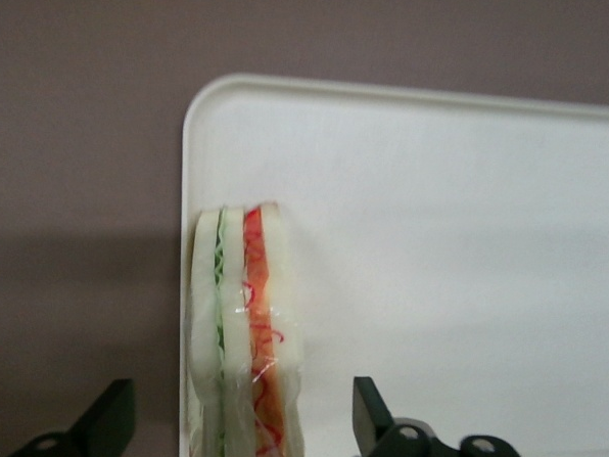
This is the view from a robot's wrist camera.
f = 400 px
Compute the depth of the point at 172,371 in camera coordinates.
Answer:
Approx. 25.0 cm.
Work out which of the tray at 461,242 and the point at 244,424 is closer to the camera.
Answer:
The point at 244,424.
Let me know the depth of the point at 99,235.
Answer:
Approx. 23.8 cm.
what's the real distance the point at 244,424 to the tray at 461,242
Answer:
Approx. 18.3 cm.
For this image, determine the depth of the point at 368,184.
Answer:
Approx. 25.7 cm.
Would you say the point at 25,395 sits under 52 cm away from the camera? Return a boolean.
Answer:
True
